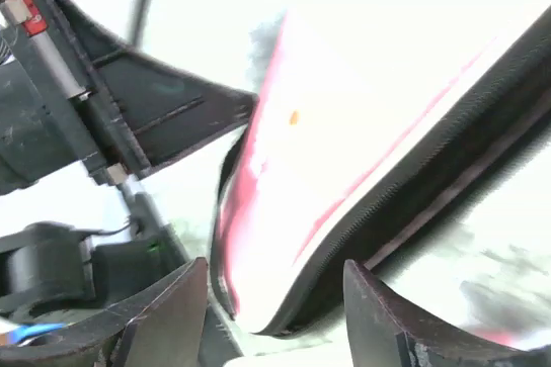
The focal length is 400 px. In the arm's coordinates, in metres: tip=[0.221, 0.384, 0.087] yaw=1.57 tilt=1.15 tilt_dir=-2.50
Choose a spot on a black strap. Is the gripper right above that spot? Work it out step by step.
Black strap: at (0, 58)
Spot straight below the gripper: (383, 255)
Gap right in the picture ~ -0.118 m
Gap up in the picture ~ 0.096 m
Picture right, in the arm's axes = (cos(yaw), sin(yaw)) = (cos(1.57), sin(1.57)) = (0.001, 1.000)
Picture up, in the arm's axes = (-sin(yaw), cos(yaw)) = (-1.000, 0.001)
Move = gap right * picture right + gap up * picture up = -0.118 * (0.001, 1.000) + 0.096 * (-1.000, 0.001) = (-0.096, -0.118) m
Goal = tip + move = (0.221, 0.384) + (-0.096, -0.118) = (0.125, 0.266) m
Length of the move = sqrt((-0.096)**2 + (-0.118)**2) = 0.152 m
Lined up (within 0.02 m)? 0.152 >= 0.02, so no
